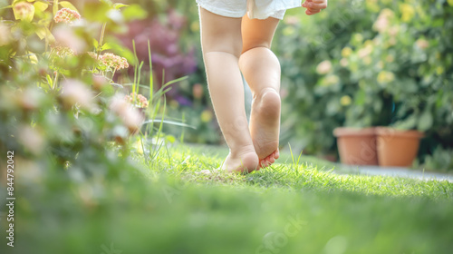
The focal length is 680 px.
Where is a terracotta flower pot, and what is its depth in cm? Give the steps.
Location: (397, 146)
Opposite edges: (377, 148), (419, 143)
Span in pixels = sqrt((419 - 377)**2 + (148 - 143)**2) = 42 px
Physical span ~ 20.0 cm
Depth = focal length * physical span / span in pixels = 680 * 20.0 / 42 = 323.8 cm
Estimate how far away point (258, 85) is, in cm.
162.6
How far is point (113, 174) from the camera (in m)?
1.086
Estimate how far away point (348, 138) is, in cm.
338.9
